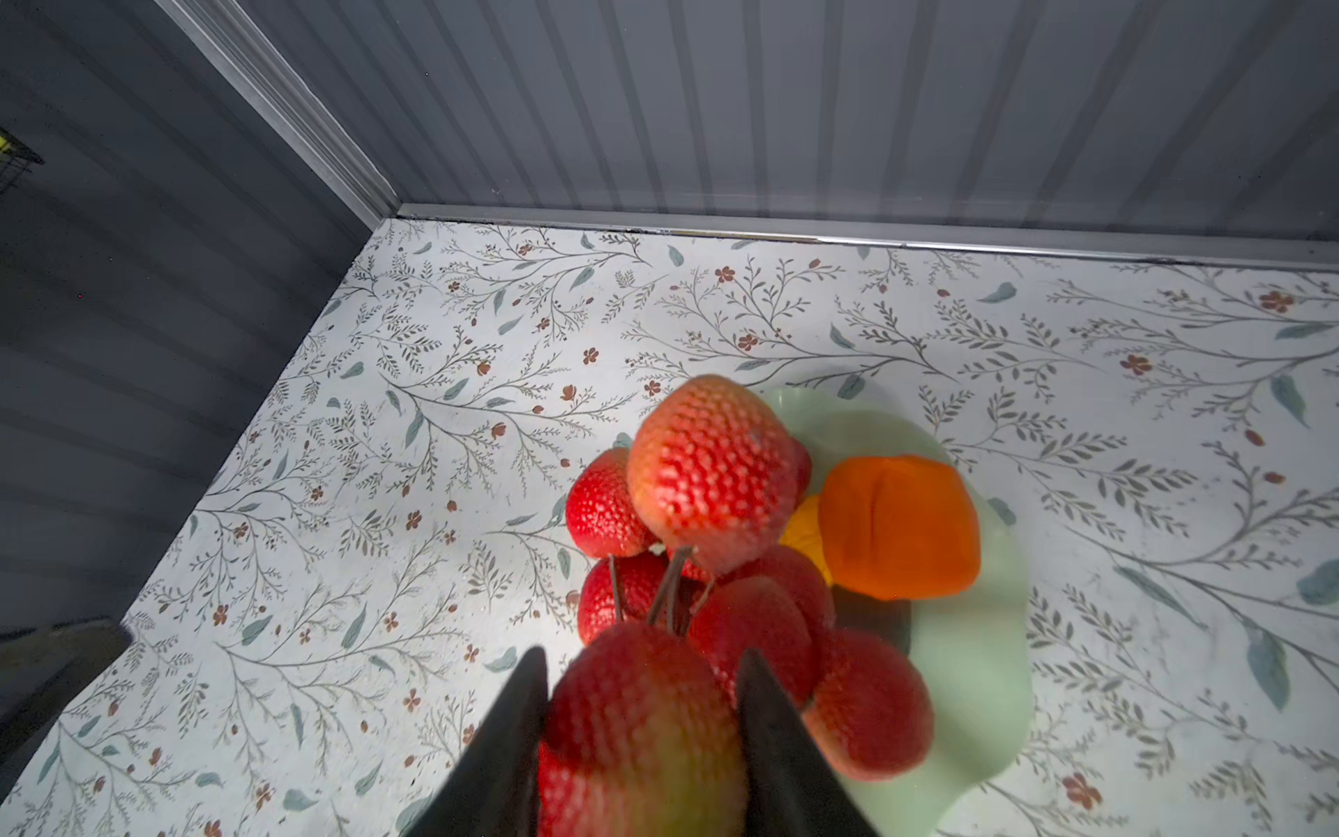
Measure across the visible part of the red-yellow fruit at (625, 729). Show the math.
Real size ≈ 2.9 cm
Opposite edges: (545, 729), (737, 729)
Size in the image = 737 - 545 = 192 px
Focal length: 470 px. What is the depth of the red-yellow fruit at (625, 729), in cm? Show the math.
Distance = focal length * real size / size in the image = 470 * 2.9 / 192 = 7.1 cm
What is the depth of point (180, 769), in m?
0.384
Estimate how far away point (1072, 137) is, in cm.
33.3
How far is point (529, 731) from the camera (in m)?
0.069
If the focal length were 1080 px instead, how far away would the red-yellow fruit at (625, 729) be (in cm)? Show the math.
Distance = focal length * real size / size in the image = 1080 * 2.9 / 192 = 16.3 cm
